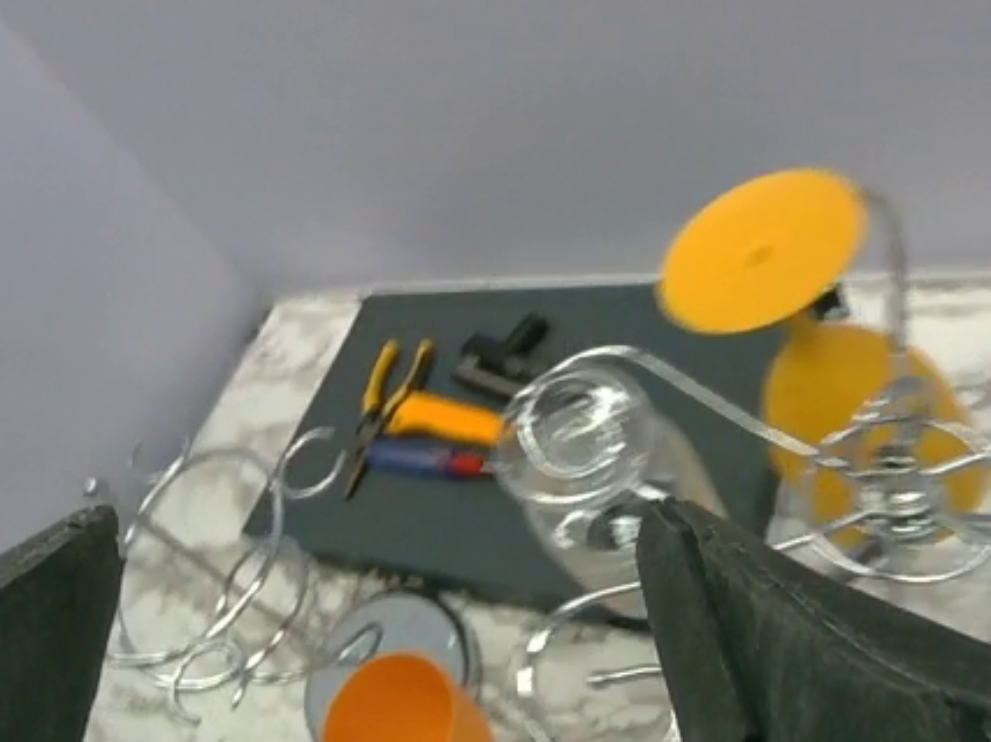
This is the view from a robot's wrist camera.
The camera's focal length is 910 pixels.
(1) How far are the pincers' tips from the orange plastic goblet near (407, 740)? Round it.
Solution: 43cm
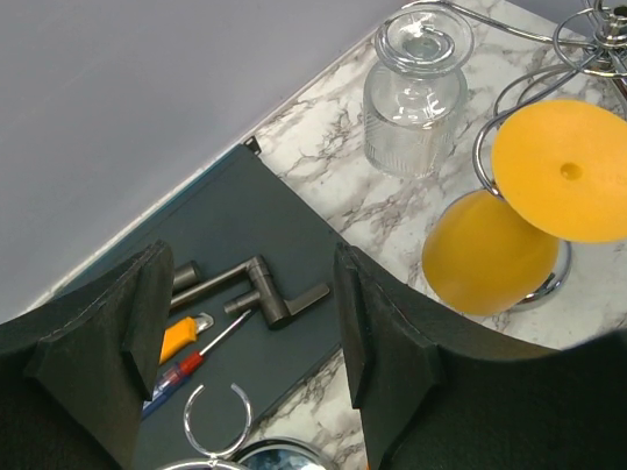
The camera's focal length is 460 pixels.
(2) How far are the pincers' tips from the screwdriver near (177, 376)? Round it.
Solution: 39cm
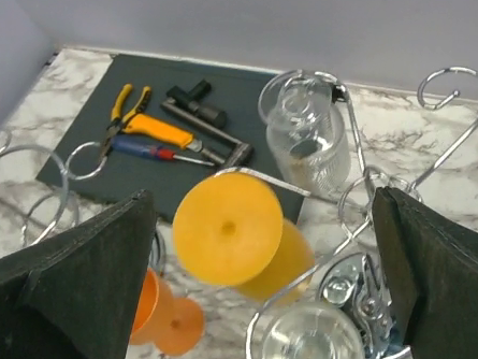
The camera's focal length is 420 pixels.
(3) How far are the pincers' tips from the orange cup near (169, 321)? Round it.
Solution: 39cm
